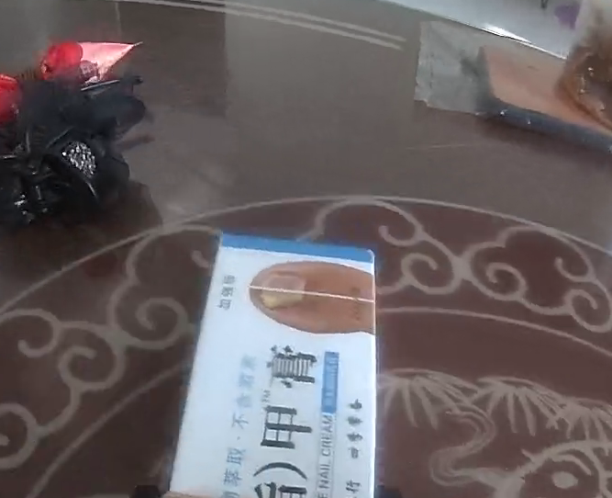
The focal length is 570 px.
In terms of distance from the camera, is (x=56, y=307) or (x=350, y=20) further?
(x=350, y=20)

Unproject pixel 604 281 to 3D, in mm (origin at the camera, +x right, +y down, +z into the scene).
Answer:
(108, 7, 184)

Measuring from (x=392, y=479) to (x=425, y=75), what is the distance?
0.205 meters

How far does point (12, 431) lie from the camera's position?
12.8cm

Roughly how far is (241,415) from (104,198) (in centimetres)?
10.4

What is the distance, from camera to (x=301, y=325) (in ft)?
0.422

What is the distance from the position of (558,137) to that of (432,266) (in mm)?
122

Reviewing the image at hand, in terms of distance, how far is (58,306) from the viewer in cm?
16.0

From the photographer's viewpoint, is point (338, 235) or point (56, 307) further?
point (338, 235)

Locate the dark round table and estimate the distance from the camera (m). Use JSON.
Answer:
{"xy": [573, 241], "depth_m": 0.197}

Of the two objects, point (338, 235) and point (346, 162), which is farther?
point (346, 162)

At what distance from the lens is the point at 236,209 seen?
0.638 ft

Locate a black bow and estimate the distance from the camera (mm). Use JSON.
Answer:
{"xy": [51, 169], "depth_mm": 175}

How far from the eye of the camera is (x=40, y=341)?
150 mm

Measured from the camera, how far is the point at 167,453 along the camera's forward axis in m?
0.129

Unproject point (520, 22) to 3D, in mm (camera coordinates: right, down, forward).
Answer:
(766, -837, 1818)

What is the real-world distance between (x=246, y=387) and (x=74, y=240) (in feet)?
0.322

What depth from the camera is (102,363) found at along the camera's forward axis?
0.146 metres

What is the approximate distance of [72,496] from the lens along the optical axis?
0.118 m
